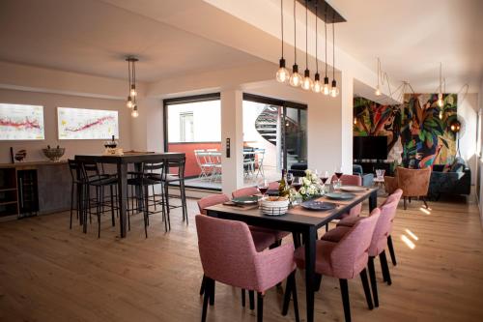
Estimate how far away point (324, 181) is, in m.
3.211
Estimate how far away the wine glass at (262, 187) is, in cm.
272.3
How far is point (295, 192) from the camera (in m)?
2.885
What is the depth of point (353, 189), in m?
3.365
